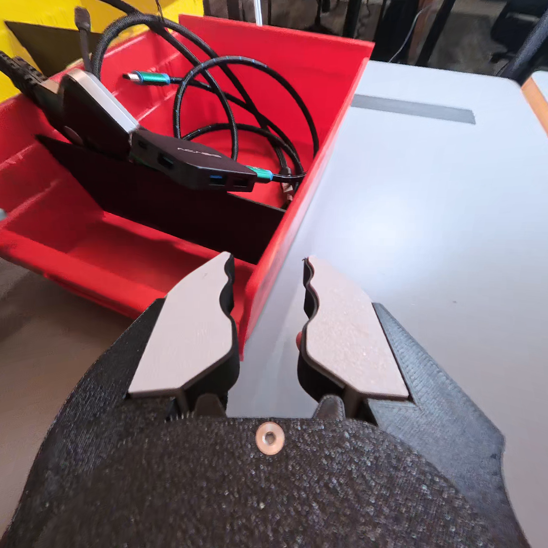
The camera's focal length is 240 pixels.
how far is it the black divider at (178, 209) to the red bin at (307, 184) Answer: 10 centimetres
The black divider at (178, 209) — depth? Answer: 18 centimetres
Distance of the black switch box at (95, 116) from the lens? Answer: 14 centimetres
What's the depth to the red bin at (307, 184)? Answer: 13 centimetres
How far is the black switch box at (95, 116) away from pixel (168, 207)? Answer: 7 centimetres
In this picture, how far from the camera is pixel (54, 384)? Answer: 16 centimetres
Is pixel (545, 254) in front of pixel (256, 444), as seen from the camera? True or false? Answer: false
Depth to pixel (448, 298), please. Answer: 21 centimetres
